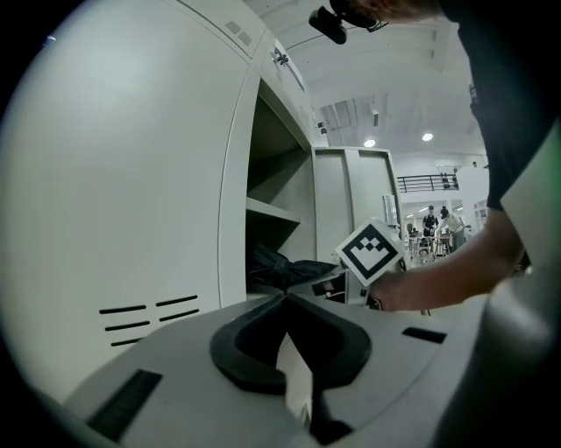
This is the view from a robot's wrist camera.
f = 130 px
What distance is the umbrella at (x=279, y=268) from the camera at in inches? 9.8
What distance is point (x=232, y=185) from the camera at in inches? 4.5
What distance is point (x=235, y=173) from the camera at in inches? 4.7
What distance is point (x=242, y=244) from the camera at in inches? 4.8
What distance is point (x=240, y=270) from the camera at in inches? 4.6
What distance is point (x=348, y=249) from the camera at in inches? 6.3
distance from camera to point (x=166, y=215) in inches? 2.6
